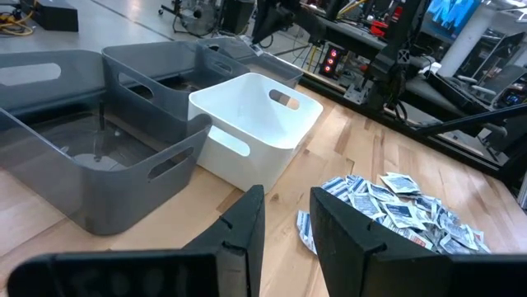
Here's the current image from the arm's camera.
Which side would I find the white bin located at x=240, y=130 on relative to my fingers, left or right? left
How far left or right of the fingertips is the grey bin located at x=97, y=149 (millimetres)? Use signs: + is right. -225
In this picture, how far from the camera is the white bin located at x=240, y=130 (millimetres)? 289
